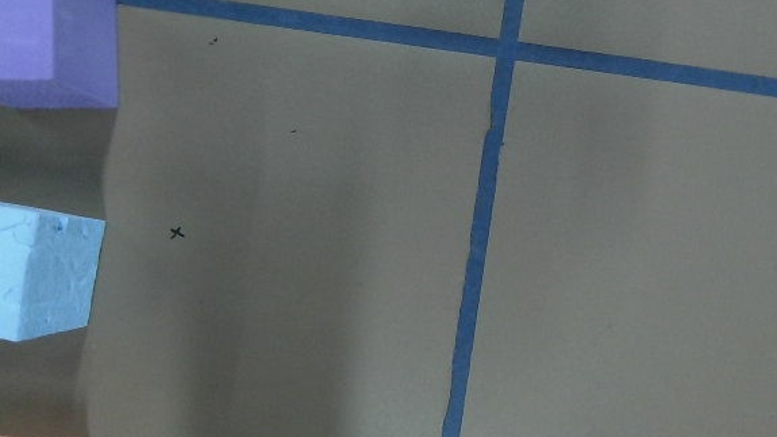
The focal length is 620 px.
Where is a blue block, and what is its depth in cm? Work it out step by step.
Position in the image: (42, 272)
Edges: (52, 211), (52, 334)
Span in pixels = 334 − 211 = 123 px
True span ≈ 6.2 cm
Depth = focal length × true span ÷ span in pixels = 620 × 6.2 ÷ 123 = 31.3 cm
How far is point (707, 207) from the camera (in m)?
0.35
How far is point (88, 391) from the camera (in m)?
0.35
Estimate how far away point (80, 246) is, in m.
0.33
